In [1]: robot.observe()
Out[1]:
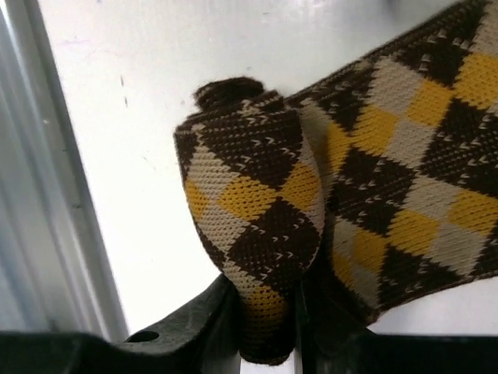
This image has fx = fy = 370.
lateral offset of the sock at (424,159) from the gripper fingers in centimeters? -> Probably 4.7cm to the right.
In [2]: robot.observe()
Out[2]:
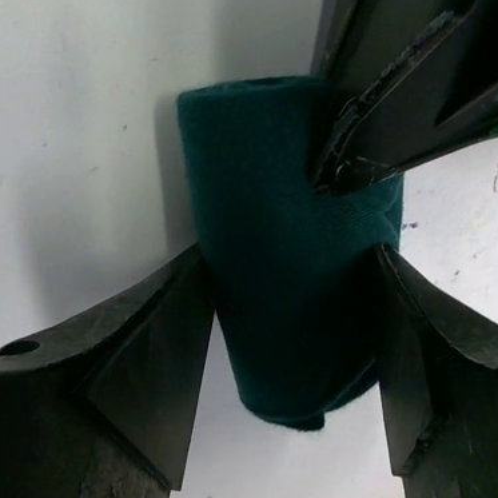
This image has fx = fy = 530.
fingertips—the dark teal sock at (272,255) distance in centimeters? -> 2.1cm in a straight line.
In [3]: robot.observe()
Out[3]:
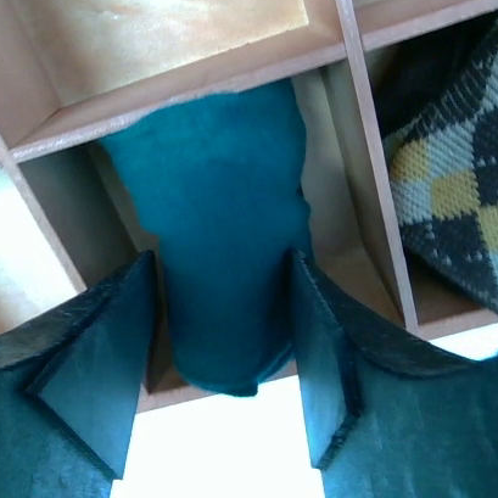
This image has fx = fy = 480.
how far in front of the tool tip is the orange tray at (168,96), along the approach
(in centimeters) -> Approximately 0.8cm.
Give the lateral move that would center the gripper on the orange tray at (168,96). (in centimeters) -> Approximately 1.1cm to the left.
